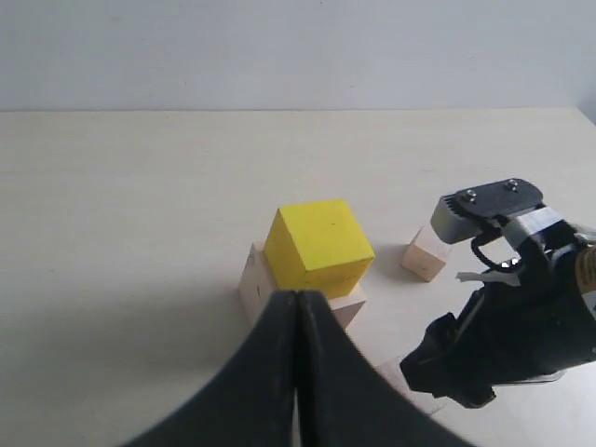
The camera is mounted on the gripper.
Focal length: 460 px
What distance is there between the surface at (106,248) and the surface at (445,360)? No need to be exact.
33 centimetres
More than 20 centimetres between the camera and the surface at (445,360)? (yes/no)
yes
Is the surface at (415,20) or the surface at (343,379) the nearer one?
the surface at (343,379)
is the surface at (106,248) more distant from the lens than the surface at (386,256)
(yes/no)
no
